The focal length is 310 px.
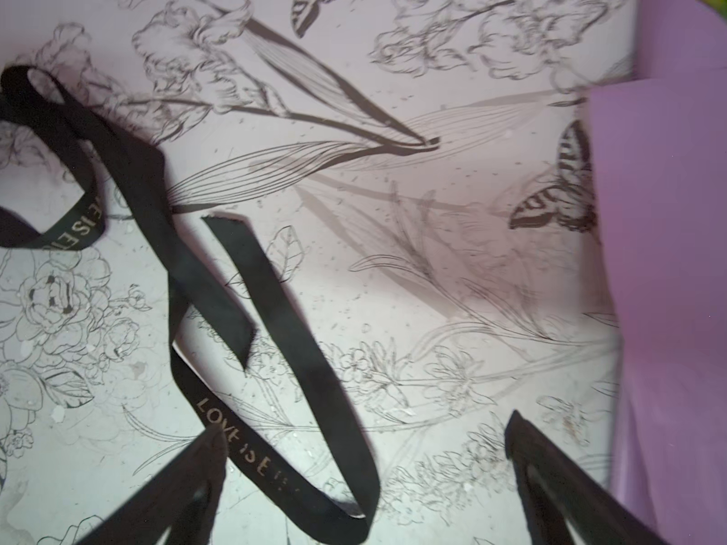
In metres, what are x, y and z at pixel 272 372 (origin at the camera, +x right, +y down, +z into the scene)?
(-0.067, 0.069, 0.230)

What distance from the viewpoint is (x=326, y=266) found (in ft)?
0.76

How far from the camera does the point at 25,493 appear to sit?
0.786 feet

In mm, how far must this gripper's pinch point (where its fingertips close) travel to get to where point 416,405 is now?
134

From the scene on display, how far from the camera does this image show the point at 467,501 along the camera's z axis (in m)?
0.21

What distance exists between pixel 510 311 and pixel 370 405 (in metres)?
0.12

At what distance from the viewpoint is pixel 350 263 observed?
23.1 centimetres

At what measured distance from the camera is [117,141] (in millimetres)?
250

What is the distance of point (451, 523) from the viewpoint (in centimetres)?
20.9

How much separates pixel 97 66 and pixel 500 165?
0.35 meters

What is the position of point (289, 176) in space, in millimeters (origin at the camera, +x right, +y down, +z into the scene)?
(-58, -71, 241)

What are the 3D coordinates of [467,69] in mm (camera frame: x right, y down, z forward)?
(82, -149, 235)

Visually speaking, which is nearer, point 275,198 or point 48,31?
point 275,198

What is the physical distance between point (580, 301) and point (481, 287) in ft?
0.22

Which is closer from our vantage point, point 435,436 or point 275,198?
point 435,436

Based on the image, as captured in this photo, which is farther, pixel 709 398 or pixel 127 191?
pixel 127 191

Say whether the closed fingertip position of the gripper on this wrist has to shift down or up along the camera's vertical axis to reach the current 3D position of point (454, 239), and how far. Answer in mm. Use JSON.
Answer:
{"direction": "up", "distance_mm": 72}

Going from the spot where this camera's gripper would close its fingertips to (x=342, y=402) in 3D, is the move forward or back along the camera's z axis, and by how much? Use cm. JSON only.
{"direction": "forward", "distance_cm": 12.5}

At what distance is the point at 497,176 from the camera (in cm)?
22.6

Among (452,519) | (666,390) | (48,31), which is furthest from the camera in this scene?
(48,31)

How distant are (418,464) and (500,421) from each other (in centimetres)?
6.3

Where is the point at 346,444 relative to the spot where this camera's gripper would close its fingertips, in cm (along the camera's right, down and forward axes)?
(-1.2, 6.4, 12.2)

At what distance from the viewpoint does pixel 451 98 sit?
9.23 inches

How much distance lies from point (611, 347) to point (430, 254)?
136 millimetres

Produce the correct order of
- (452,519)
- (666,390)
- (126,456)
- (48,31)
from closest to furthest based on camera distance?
1. (666,390)
2. (452,519)
3. (126,456)
4. (48,31)

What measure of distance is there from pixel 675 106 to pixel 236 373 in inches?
13.83

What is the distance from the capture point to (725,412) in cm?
17.9
